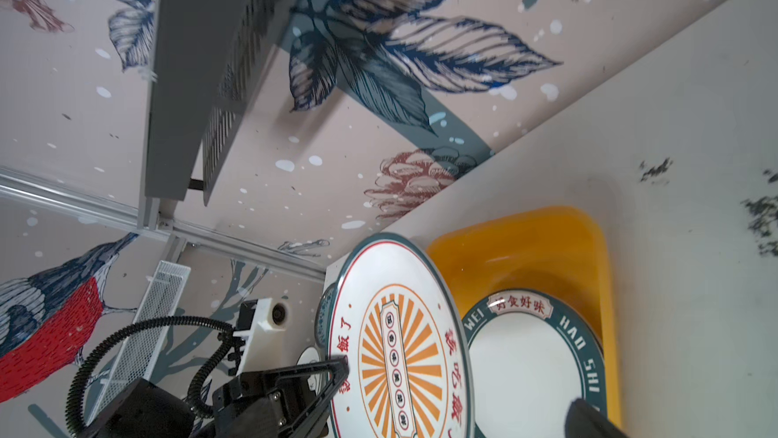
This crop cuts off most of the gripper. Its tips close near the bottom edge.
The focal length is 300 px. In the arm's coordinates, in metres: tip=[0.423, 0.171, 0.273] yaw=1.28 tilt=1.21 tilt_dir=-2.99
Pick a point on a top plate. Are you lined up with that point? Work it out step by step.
Top plate: at (403, 399)
Spot straight below the gripper: (662, 430)
Offset right in the image ≈ -0.100 m
Offset up in the image ≈ 0.015 m
Image right, in the arm's axes = (cos(yaw), sin(yaw)) = (cos(1.28), sin(1.28)) = (0.287, 0.958)
Image up, in the arm's axes = (-sin(yaw), cos(yaw)) = (-0.958, 0.287)
Move = offset right × image right + offset up × image up = -0.100 × (0.287, 0.958) + 0.015 × (-0.958, 0.287) = (-0.043, -0.091) m
New position = tip + move = (0.423, 0.171) + (-0.043, -0.091) = (0.380, 0.080) m
Length of the move = √((-0.043)² + (-0.091)²) = 0.101 m
Lined up (within 0.02 m)? 0.101 ≥ 0.02, so no
